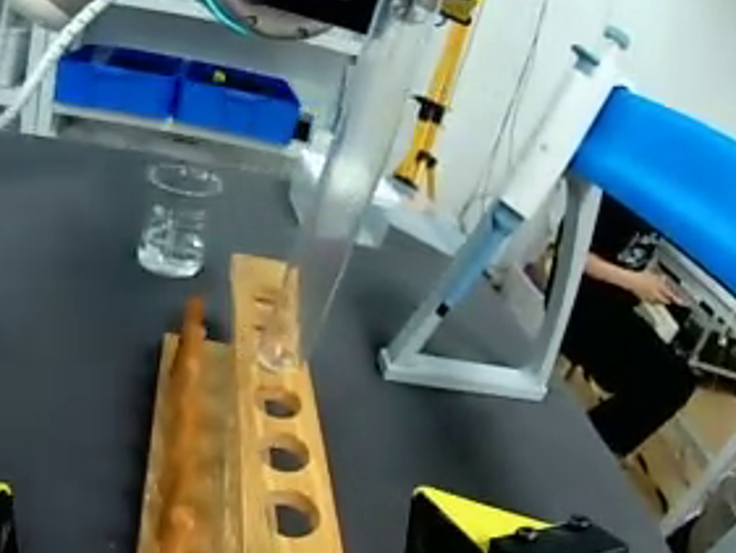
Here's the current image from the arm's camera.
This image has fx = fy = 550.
The straight-line distance between the surface at (354, 45) and the surface at (158, 234) is 159.7 cm.
The image puts the surface at (234, 98) at a depth of 172.4 cm.
Of the surface at (323, 208) and the surface at (192, 239), the camera is farther from the surface at (192, 239).
The camera depth at the surface at (158, 234) is 43.4 cm.
For the surface at (30, 525) versus the surface at (45, 103), closer to the camera is the surface at (30, 525).
The estimated depth of the surface at (354, 45) from the camera is 182.7 cm.
Straight-line distance, the surface at (323, 208) to the surface at (234, 98): 168.2 cm.
